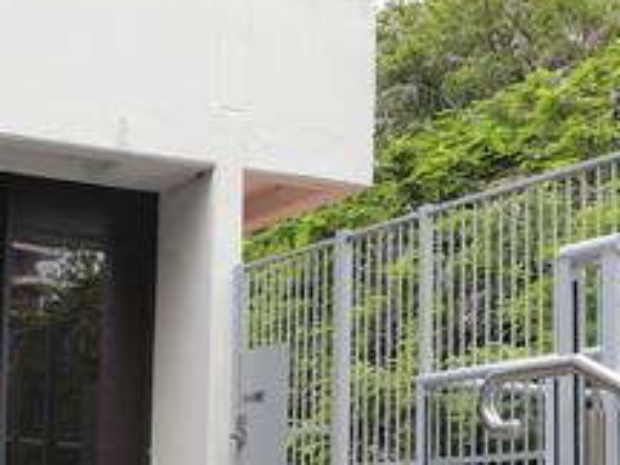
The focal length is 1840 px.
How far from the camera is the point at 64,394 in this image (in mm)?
11973

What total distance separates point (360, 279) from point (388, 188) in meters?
8.57

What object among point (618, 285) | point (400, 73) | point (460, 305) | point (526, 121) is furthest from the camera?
point (400, 73)

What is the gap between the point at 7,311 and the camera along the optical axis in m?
11.8

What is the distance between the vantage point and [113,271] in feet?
40.4

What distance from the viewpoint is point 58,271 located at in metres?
12.1

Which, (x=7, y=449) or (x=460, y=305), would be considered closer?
(x=460, y=305)

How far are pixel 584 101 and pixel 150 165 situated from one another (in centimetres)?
793

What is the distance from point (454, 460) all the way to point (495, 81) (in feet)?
59.5

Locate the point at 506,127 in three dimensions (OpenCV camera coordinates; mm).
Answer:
(1977, -1059, 18957)

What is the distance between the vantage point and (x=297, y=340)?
11.4 metres

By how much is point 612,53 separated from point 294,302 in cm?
906

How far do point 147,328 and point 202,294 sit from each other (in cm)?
72

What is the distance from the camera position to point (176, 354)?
12.0m

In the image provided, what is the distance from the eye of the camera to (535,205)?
9.29 meters

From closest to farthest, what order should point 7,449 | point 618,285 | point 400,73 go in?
point 618,285 < point 7,449 < point 400,73

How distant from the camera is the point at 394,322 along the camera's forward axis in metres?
10.5

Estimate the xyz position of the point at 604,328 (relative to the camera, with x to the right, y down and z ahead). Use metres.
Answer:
(0.94, 0.31, 6.01)

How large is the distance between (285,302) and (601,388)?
6203 mm

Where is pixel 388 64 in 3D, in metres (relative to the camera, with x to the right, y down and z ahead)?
(1.19, -2.55, 28.32)

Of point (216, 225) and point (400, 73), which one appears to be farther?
point (400, 73)

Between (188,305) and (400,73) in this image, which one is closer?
(188,305)

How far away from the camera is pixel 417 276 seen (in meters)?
10.3
